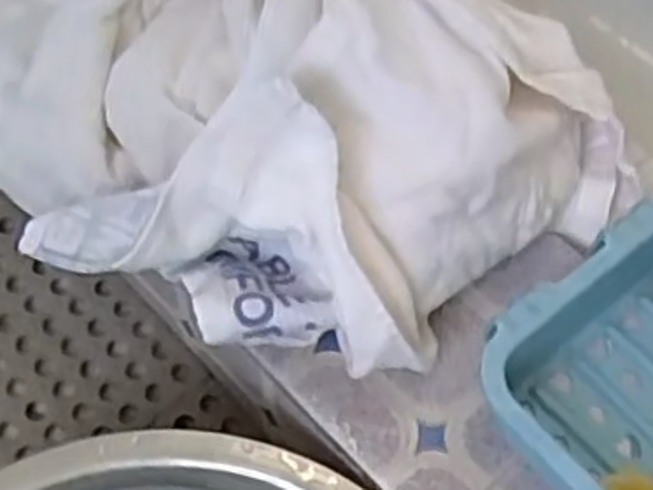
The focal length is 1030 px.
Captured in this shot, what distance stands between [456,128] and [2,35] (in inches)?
11.29

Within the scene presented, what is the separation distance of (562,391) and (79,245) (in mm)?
266

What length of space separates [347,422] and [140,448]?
0.105 metres

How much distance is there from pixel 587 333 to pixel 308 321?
0.522 ft

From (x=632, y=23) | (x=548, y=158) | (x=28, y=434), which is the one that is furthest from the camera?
(x=632, y=23)

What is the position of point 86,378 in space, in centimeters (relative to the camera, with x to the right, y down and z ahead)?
(-14.9, 8.3, 64.3)

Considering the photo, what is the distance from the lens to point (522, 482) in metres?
0.508

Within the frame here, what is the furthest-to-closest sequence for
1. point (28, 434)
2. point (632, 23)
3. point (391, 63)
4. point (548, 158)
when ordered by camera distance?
point (632, 23) > point (28, 434) > point (548, 158) > point (391, 63)

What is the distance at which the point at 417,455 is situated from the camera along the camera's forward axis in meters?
0.516

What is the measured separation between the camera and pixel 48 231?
21.02 inches

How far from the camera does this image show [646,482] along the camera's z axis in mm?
509

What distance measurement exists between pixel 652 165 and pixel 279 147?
0.876 ft

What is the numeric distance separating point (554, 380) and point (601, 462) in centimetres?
5.2

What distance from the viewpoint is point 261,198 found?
1.594ft

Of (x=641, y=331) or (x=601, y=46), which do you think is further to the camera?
(x=601, y=46)

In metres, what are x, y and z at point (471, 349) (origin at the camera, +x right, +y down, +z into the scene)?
(0.079, 0.057, 0.562)

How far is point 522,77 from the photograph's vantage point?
53.1 cm

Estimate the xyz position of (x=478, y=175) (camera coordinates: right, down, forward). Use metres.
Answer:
(0.074, -0.034, 0.501)

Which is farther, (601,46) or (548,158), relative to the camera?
(601,46)

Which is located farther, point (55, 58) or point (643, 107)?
point (643, 107)

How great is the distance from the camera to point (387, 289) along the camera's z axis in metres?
0.486

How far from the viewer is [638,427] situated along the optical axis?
1.728 ft

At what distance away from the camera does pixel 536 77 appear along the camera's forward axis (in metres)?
0.537
